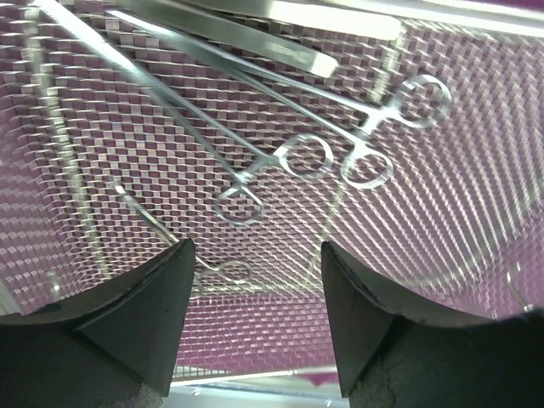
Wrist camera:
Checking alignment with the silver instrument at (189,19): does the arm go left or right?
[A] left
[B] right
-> [A] left
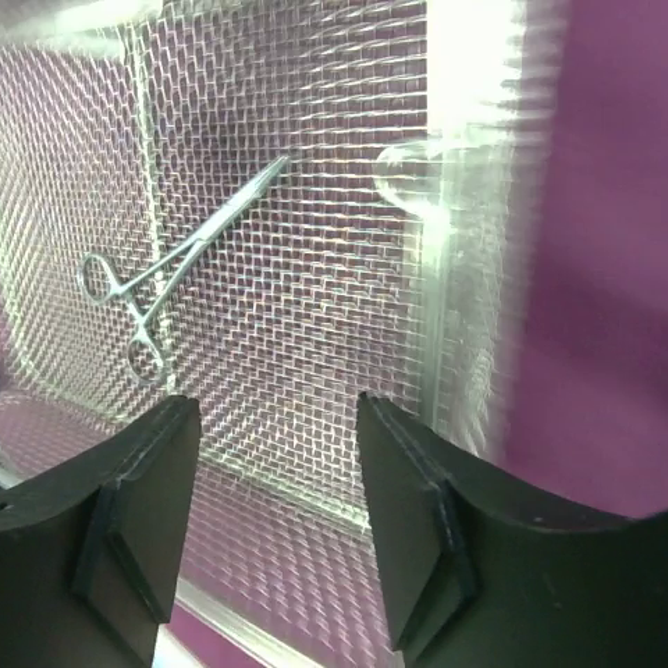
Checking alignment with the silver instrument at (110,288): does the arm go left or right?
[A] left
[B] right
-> [A] left
